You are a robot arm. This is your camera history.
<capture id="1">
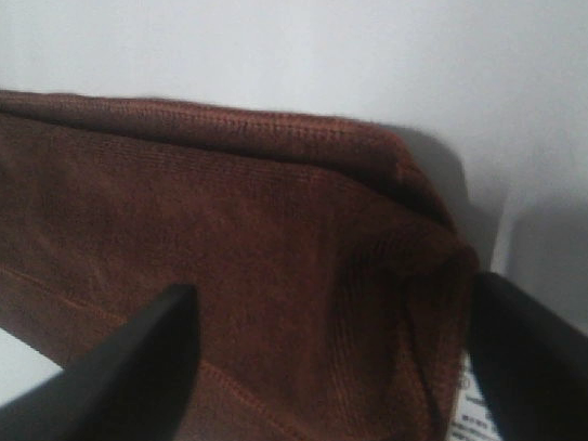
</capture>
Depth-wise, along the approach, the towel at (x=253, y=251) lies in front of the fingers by 4.8 cm.
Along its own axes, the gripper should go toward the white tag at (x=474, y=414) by 3.9 cm right and 3.9 cm down.
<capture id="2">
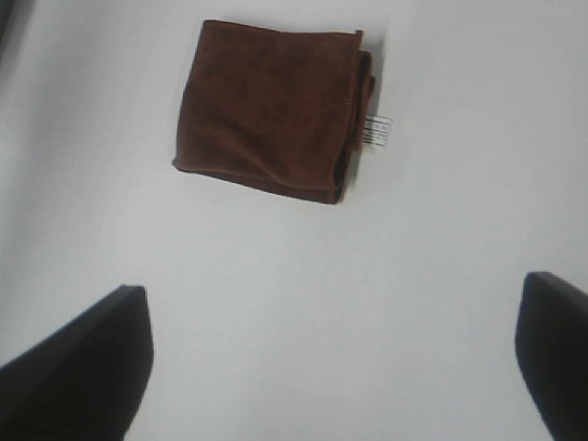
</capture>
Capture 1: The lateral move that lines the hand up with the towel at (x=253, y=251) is 2.2 cm left.
